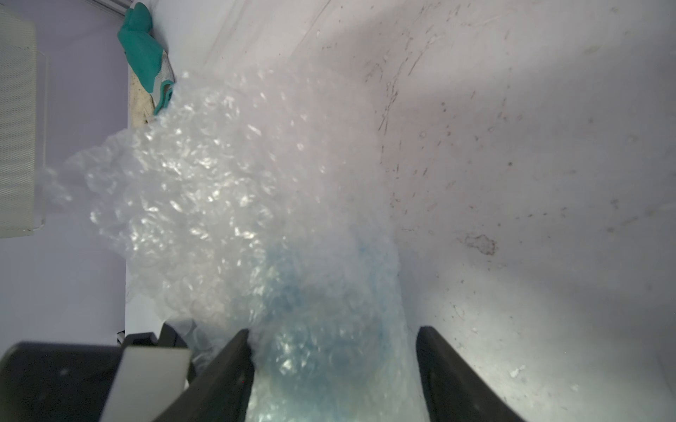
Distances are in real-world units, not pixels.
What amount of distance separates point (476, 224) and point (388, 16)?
0.137 metres

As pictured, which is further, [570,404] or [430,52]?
[430,52]

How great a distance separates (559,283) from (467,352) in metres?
0.056

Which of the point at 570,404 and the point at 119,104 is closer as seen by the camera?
the point at 570,404

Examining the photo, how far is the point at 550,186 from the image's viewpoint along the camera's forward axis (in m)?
0.110

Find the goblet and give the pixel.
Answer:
(318, 295)

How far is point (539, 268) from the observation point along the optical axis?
0.112 m

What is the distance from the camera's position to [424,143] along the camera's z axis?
0.143m

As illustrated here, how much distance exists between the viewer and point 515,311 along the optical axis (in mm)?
117

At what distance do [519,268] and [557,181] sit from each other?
4.1 cm

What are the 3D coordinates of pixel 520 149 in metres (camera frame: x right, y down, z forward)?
(0.092, -0.026, 0.116)

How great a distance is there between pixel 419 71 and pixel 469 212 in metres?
0.085

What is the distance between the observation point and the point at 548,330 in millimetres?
110

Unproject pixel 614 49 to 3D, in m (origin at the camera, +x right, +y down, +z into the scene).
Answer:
(0.116, -0.061, 0.098)

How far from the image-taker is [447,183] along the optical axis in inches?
5.35

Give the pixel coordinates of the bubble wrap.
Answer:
[205,190]

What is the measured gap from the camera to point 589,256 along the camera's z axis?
0.335 ft

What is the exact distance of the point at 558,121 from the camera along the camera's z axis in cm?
10.8

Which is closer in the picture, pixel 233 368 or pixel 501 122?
pixel 233 368
